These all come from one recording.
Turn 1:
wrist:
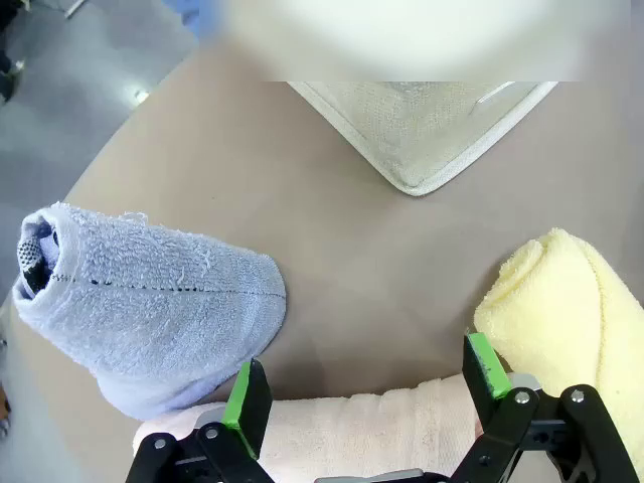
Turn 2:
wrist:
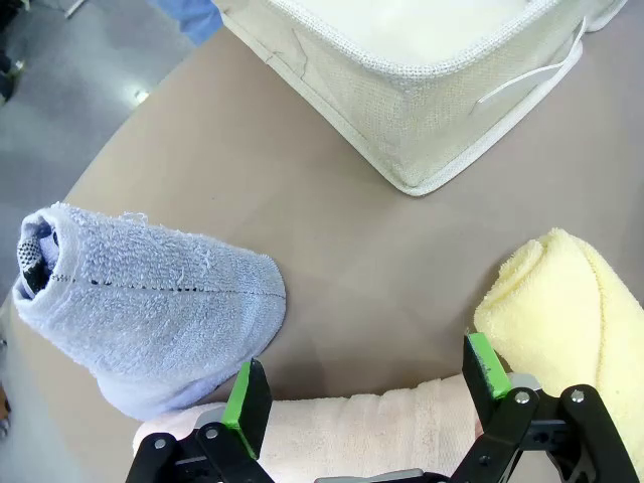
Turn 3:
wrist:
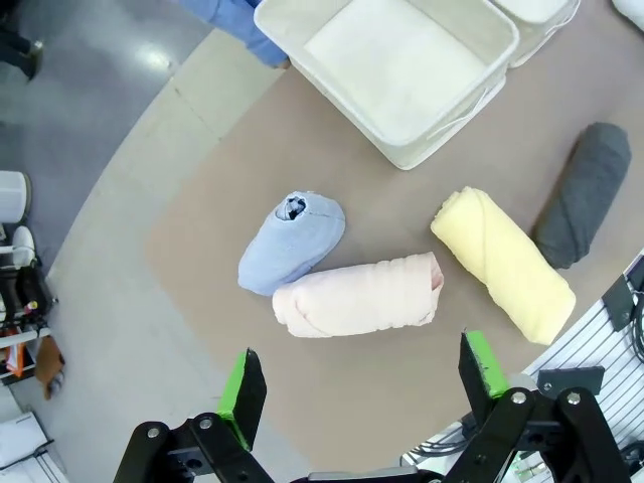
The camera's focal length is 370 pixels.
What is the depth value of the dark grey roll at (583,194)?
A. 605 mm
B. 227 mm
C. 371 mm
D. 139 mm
C. 371 mm
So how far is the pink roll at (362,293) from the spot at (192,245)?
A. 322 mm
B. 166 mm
A. 322 mm
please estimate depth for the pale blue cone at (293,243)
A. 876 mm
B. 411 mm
B. 411 mm
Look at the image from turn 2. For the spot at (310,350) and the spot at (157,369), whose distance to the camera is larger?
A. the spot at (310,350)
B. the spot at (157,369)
A. the spot at (310,350)
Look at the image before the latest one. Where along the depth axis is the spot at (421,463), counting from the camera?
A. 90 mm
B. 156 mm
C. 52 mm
B. 156 mm
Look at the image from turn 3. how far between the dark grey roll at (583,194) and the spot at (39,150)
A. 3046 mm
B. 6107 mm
A. 3046 mm
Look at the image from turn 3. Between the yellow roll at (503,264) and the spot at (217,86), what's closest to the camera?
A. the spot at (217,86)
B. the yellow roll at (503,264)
B. the yellow roll at (503,264)
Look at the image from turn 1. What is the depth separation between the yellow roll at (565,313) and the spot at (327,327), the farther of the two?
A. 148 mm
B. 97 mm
B. 97 mm
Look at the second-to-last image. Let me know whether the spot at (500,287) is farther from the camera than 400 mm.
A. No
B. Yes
A. No
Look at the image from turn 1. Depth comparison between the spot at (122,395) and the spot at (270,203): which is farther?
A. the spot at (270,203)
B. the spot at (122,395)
A. the spot at (270,203)
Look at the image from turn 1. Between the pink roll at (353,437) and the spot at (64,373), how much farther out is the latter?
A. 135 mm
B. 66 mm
A. 135 mm
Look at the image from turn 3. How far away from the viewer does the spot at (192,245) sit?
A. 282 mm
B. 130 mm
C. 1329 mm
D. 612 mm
D. 612 mm
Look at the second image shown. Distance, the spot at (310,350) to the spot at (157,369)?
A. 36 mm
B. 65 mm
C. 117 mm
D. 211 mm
C. 117 mm
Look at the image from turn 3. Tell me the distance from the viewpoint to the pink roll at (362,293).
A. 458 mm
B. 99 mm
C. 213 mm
A. 458 mm
